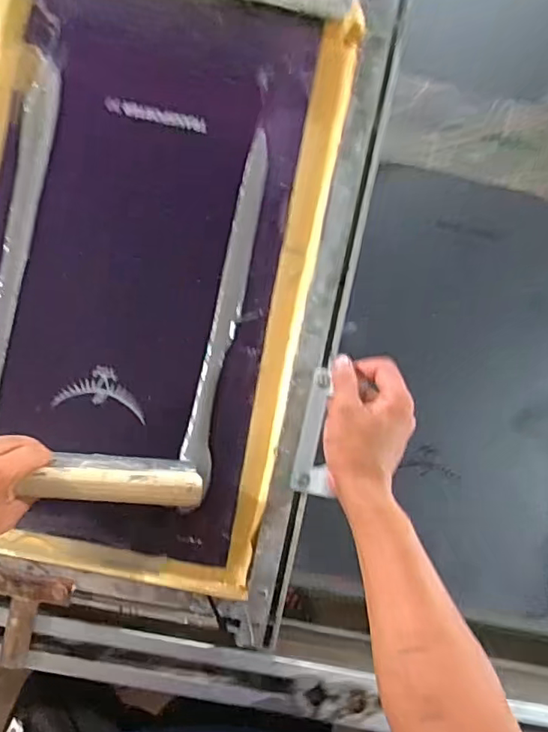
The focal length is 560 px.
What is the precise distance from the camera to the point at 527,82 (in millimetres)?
803

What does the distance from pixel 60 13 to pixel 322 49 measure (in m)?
0.256

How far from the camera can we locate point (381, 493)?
471mm

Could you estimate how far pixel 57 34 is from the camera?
1.963ft

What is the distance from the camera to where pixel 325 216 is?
60.3 cm

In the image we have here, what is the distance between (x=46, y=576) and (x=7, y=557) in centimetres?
4.1

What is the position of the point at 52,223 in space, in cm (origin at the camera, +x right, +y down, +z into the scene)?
(-22.3, -13.5, 57.0)

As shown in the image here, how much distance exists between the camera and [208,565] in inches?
21.20

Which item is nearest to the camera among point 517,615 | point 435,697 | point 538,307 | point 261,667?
point 435,697

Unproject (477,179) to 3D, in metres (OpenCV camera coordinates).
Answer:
(0.227, -0.202, 0.764)

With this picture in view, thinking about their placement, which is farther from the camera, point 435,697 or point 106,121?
point 106,121

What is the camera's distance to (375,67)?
0.627 metres

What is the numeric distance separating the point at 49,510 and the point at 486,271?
0.562 m

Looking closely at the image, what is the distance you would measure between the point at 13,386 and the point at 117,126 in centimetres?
27.7

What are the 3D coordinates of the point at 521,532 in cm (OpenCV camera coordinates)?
(26.7, 19.0, 64.2)

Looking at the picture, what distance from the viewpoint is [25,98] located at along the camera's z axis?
58.2cm

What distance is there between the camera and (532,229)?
758mm

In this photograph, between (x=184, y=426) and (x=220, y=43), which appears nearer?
(x=184, y=426)

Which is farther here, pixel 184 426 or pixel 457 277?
pixel 457 277

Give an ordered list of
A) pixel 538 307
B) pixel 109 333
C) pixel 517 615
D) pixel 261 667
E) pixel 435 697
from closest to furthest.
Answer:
pixel 435 697 → pixel 261 667 → pixel 109 333 → pixel 517 615 → pixel 538 307

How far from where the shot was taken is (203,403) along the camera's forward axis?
56.6cm

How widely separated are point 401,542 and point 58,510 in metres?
0.329

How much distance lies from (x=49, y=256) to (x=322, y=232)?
27.0 cm
